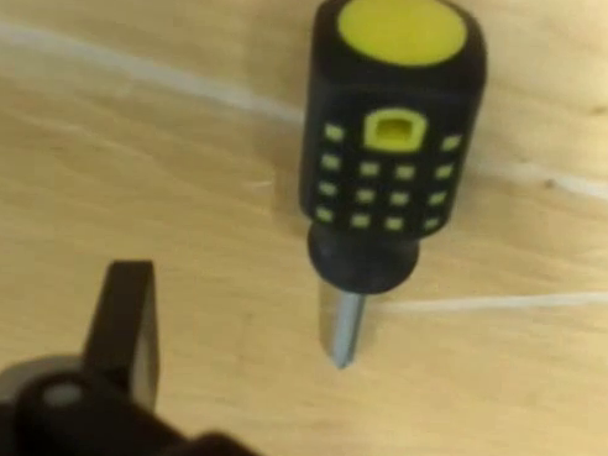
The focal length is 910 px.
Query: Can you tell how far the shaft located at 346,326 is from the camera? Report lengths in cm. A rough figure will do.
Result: 24
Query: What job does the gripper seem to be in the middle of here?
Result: It may be approaching the screwdriver to pick it up, though it isn't holding it yet.
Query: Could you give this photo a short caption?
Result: A stubby black and yellow screwdriver on a light wooden surface.
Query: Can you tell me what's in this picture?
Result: A short screwdriver with a chunky black and yellow handle is on a pale wooden surface with whitish lines, and a dark, blurry part of what looks like the gripper shows at the lower left.
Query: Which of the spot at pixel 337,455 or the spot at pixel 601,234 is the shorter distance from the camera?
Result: spot at pixel 601,234
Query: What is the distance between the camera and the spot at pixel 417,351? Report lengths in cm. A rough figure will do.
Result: 25
